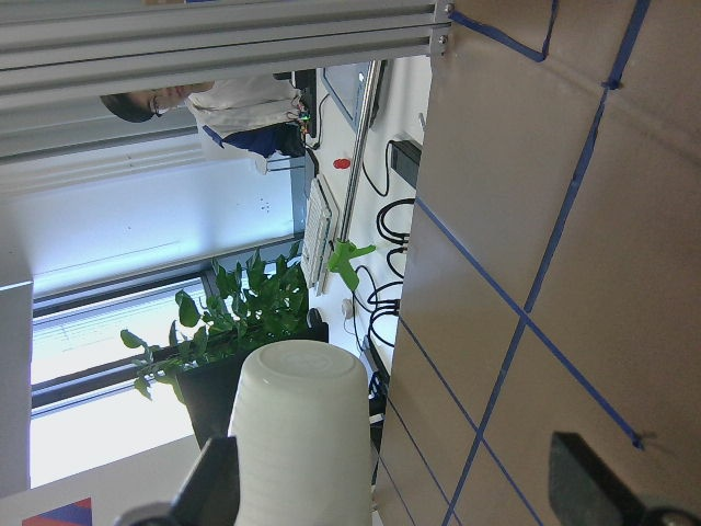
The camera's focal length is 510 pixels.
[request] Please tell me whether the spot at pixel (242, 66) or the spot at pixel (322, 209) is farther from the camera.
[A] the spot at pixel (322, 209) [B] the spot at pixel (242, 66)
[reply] [A] the spot at pixel (322, 209)
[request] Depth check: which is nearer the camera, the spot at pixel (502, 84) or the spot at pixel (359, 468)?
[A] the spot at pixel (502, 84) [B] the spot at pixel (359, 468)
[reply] [B] the spot at pixel (359, 468)
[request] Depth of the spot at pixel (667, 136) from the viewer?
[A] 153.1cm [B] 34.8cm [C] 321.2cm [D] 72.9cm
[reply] [B] 34.8cm
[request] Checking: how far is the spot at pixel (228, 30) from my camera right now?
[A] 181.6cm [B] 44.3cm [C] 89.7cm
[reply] [B] 44.3cm
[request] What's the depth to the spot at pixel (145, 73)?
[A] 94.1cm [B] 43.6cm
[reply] [B] 43.6cm
